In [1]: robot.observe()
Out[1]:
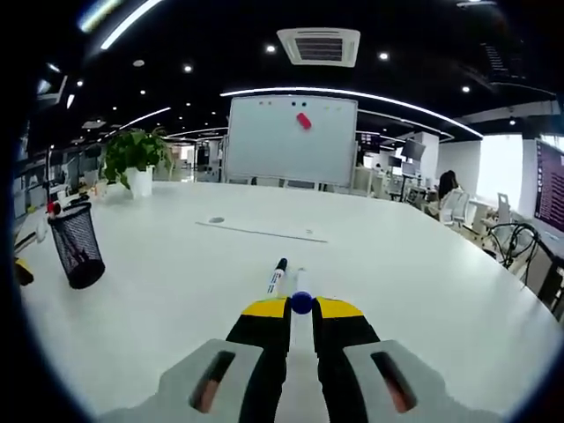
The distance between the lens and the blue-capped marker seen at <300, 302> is 11.0 cm.
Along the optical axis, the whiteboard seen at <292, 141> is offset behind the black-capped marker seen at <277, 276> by 95.6 cm.
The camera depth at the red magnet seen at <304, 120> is 111.7 cm.
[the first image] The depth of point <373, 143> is 297.7 cm.
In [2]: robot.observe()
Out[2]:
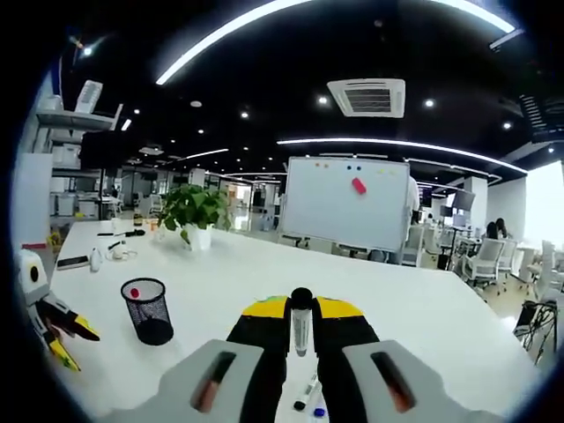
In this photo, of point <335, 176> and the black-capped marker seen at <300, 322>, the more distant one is point <335, 176>.
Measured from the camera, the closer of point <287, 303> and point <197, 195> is point <287, 303>.
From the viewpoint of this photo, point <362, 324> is 7.2 cm away.
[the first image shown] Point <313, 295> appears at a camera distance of 19.9 cm.
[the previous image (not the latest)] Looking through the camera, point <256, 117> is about 116.0 cm away.
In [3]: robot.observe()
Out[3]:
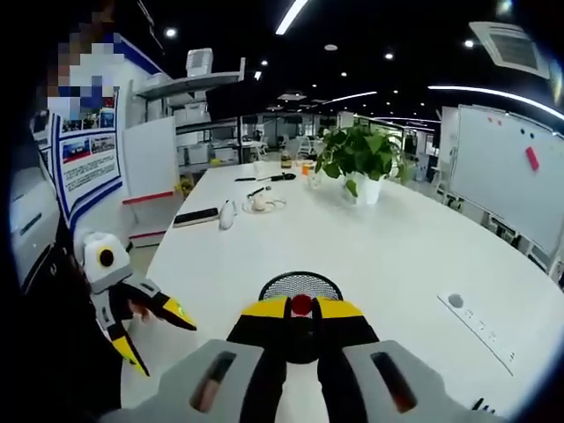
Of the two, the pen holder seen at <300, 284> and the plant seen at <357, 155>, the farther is the plant.
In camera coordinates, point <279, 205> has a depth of 68.9 cm.
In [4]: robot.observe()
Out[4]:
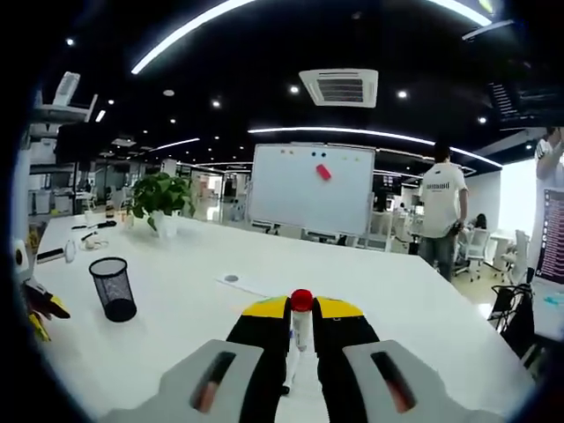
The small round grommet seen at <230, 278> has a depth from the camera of 47.3 cm.
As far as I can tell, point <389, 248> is 232.9 cm from the camera.
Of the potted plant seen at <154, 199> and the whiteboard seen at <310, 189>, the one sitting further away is the whiteboard.
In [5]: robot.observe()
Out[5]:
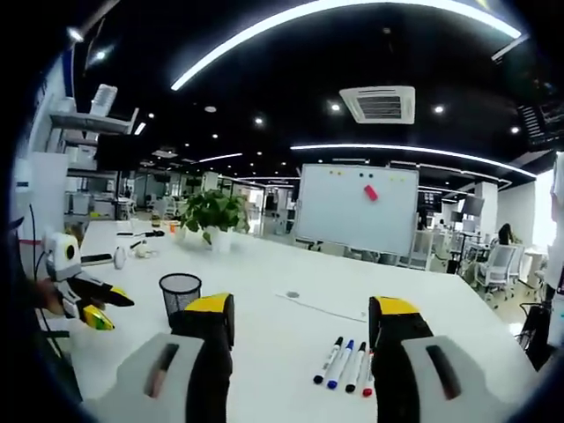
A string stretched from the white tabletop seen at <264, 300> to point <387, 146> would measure 406.7 cm.
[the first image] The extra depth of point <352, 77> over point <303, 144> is 156.1 cm.
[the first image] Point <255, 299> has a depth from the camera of 18.5 cm.
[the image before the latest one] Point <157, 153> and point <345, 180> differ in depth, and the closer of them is point <345, 180>.
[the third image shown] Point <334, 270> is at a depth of 37.0 cm.
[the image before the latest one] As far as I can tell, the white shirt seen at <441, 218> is 137.5 cm from the camera.
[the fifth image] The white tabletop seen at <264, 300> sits 47.5 cm from the camera.
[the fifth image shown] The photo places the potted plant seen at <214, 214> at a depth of 76.7 cm.
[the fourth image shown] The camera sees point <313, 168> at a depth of 127.3 cm.
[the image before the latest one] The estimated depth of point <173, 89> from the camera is 212.4 cm.
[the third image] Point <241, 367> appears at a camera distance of 4.2 cm.
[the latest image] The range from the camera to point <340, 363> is 23.6 cm.
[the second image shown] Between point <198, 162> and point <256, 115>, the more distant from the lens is point <198, 162>.
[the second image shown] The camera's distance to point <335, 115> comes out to 293.7 cm.
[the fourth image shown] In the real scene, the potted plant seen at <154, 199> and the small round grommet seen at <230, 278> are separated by 49.4 cm, point to point.
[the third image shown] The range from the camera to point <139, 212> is 160.0 cm.
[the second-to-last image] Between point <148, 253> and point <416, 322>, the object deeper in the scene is point <148, 253>.
